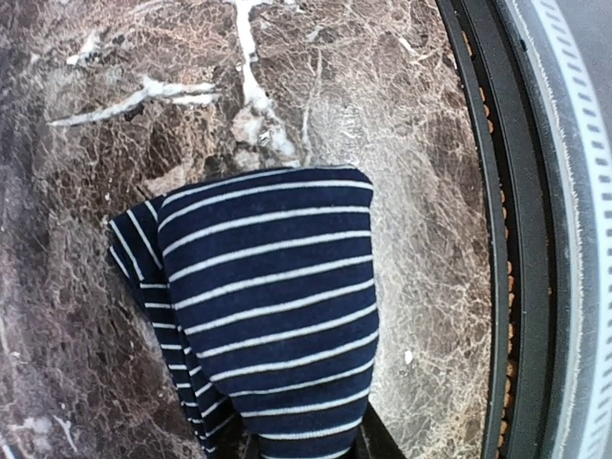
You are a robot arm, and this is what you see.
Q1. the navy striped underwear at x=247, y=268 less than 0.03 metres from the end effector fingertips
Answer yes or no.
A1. No.

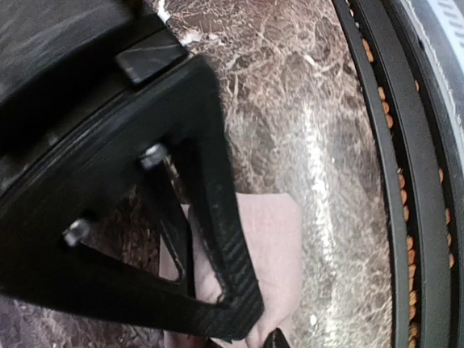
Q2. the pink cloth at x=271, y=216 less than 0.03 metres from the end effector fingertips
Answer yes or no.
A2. No.

